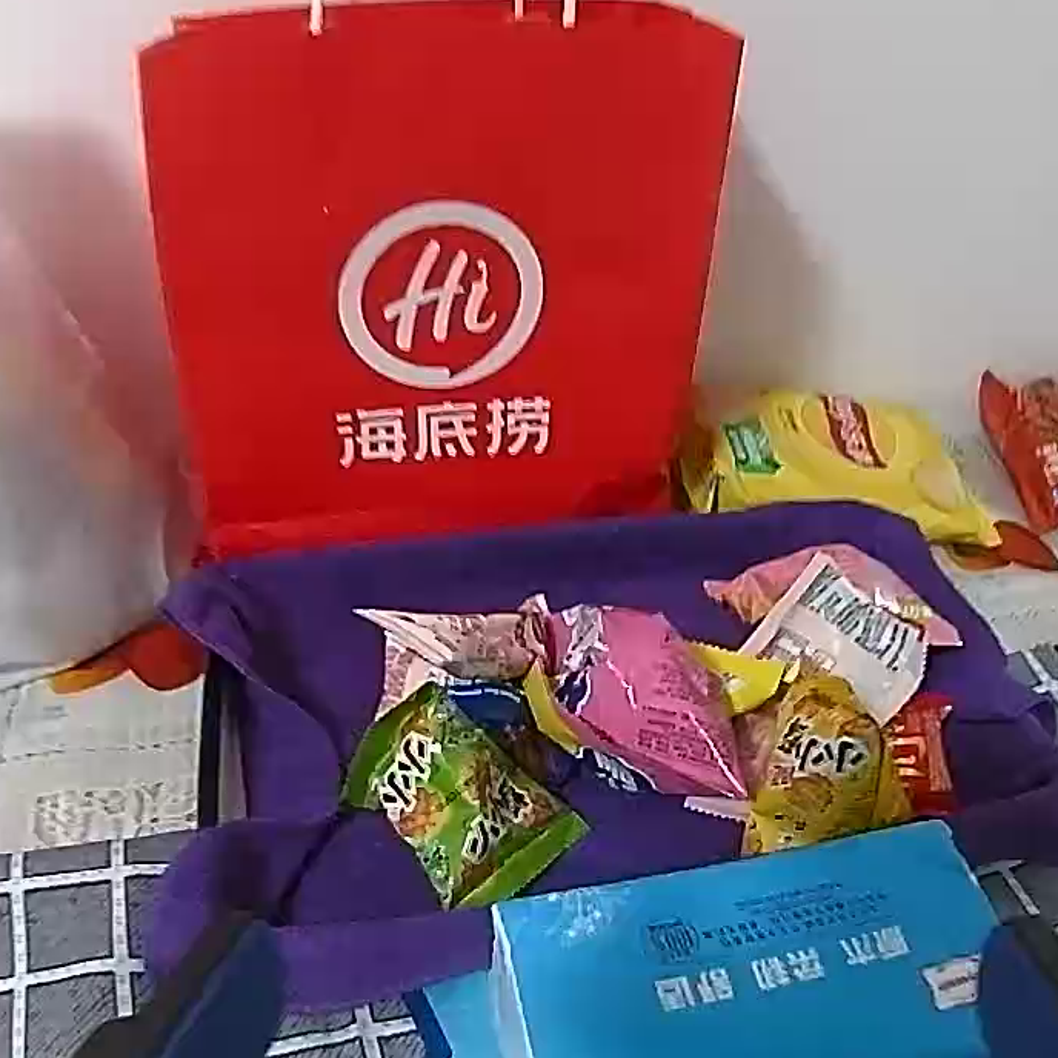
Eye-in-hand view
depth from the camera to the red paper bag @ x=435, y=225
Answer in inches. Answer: About 13.3 in
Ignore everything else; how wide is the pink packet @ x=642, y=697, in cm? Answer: About 4.8 cm
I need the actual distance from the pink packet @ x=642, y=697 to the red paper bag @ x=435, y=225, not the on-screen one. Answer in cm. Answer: About 20.1 cm
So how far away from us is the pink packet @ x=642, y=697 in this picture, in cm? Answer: About 33.7 cm
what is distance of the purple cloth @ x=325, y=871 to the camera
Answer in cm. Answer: About 33.0 cm
